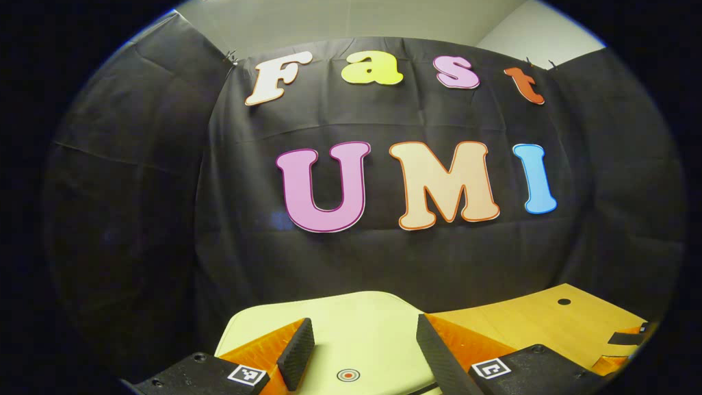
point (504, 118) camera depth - 24.2in
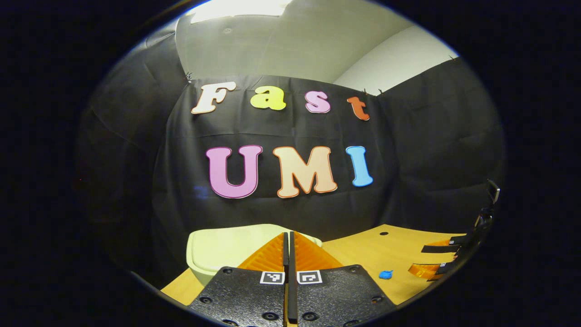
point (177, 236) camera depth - 21.1in
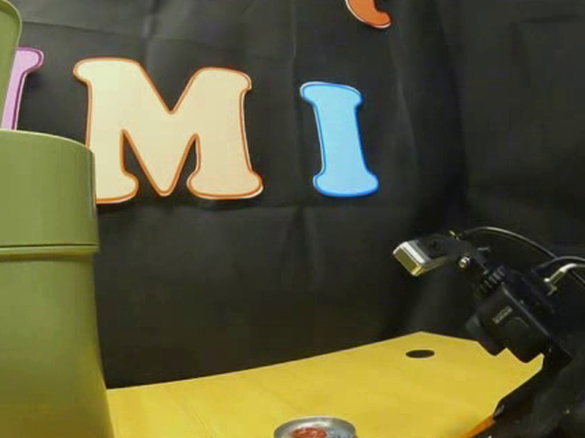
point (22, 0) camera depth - 23.0in
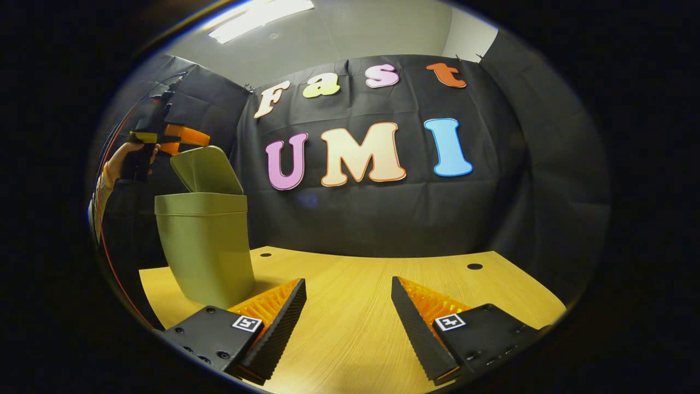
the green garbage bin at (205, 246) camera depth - 9.3in
